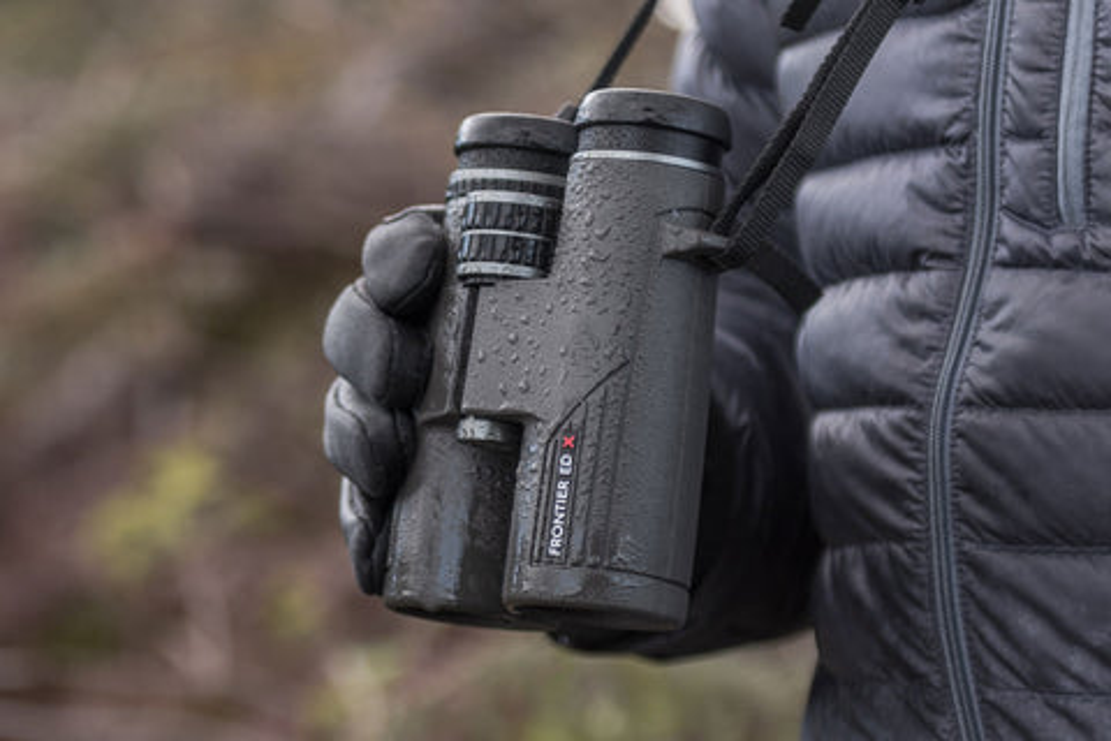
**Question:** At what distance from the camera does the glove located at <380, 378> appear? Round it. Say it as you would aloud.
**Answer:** twenty-four inches

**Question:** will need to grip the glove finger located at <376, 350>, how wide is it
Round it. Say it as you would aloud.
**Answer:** one inch

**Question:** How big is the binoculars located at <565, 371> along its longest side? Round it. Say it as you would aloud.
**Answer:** five inches

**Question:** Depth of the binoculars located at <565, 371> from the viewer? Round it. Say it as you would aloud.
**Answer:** twenty-two inches

